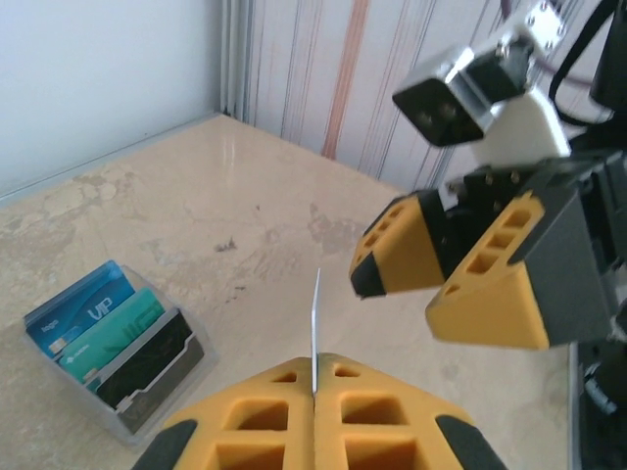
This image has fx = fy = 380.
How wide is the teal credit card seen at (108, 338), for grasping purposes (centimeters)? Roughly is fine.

About 3 cm.

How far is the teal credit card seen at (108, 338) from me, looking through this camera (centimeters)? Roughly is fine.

About 32 cm from the camera.

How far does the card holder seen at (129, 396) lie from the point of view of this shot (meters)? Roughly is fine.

0.31 m from the camera.

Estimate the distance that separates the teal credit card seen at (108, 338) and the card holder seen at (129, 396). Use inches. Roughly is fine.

My estimate is 2 in.

